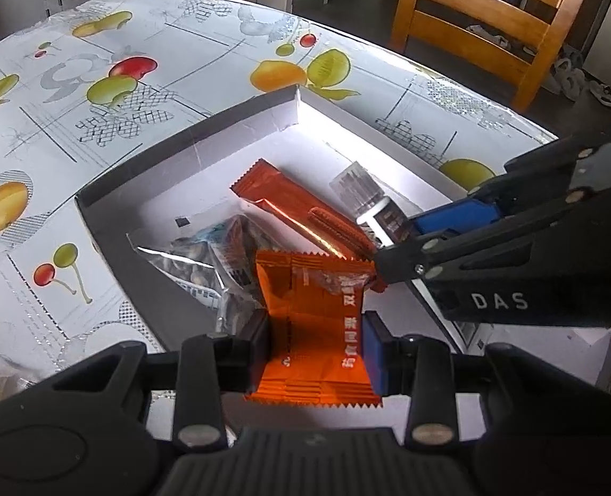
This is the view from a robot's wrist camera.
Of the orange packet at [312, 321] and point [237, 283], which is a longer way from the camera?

point [237, 283]

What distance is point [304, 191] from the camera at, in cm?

25.4 centimetres

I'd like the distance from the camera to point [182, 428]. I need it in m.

0.064 metres

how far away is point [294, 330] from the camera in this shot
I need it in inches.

5.8 inches

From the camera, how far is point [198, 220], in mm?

240 millimetres

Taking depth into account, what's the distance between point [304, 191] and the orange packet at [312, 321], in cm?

12.4 centimetres

